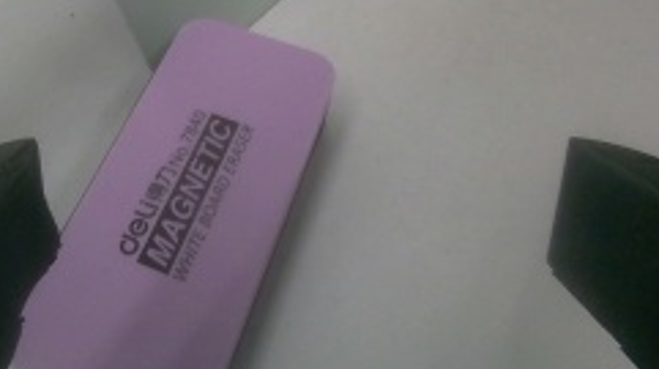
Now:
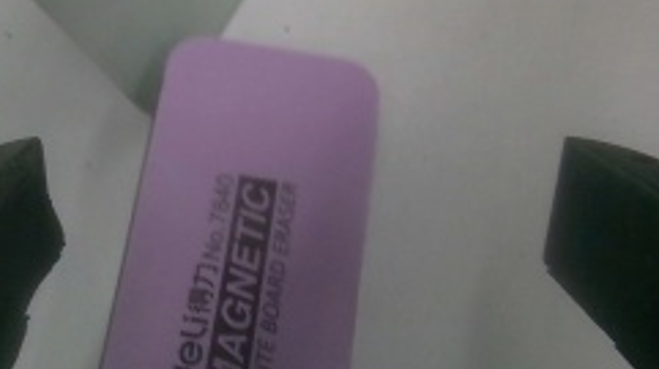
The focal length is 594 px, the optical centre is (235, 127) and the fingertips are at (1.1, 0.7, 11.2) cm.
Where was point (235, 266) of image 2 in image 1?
[191, 174]
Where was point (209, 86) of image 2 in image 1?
[204, 50]
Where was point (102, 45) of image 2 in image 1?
[141, 14]
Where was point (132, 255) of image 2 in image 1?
[113, 153]
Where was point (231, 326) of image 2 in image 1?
[175, 215]
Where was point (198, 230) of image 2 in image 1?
[169, 144]
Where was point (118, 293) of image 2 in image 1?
[95, 177]
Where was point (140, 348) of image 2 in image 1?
[100, 216]
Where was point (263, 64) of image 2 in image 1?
[250, 43]
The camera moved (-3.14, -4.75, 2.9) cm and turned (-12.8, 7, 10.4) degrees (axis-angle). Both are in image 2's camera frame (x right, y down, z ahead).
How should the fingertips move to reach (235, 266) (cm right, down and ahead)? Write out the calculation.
Same point in image 1: (191, 174)
Lens distortion: small
Without the rotation = (191, 174) rotated by (12.8, -7, -10.4) degrees = (114, 55)
Shift in y = 55 − 266 = -211 px
Pixels from centre = 55 − 127 = -72 px
Depth = (focal length × move down − pixels from centre × move ahead) ÷ shift = (594 × (-4.75) − (-72) × 2.9) ÷ (-211) = (-2821.5 − (-208.8)) ÷ (-211) = -2612.7 ÷ (-211) = 12.4 cm
Right of the camera = (x − centre x) × depth ÷ focal length = (235 − 235) × 12.4 ÷ 594 = 0.0 cm
Down from the camera = (y − centre y) × depth ÷ focal length = (266 − 127) × 12.4 ÷ 594 = 2.9 cm
From the fingertips = (right, down, depth) − fingertips = (0.0, 2.9, 12.4) − (1.1, 0.7, 11.2) = (-1.1, 2.2, 1.2) cm
Between the fingers? no
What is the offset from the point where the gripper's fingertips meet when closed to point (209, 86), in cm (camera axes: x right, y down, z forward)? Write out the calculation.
Same point in image 1: (204, 50)
Lens distortion: small
Without the rotation = (204, 50) rotated by (12.8, -7, -10.4) degrees = (100, -79)
Shift in y = -79 − 86 = -165 px
Pixels from centre = -79 − 127 = -206 px
Depth = (focal length × move down − pixels from centre × move ahead) ÷ shift = (594 × (-4.75) − (-206) × 2.9) ÷ (-165) = (-2821.5 − (-597.4)) ÷ (-165) = -2224.1 ÷ (-165) = 13.5 cm
Right of the camera = (x − centre x) × depth ÷ focal length = (209 − 235) × 13.5 ÷ 594 = -0.6 cm
Down from the camera = (y − centre y) × depth ÷ focal length = (86 − 127) × 13.5 ÷ 594 = -0.9 cm
From the fingertips = (right, down, depth) − fingertips = (-0.6, -0.9, 13.5) − (1.1, 0.7, 11.2) = (-1.7, -1.6, 2.3) cm
Between the fingers? no
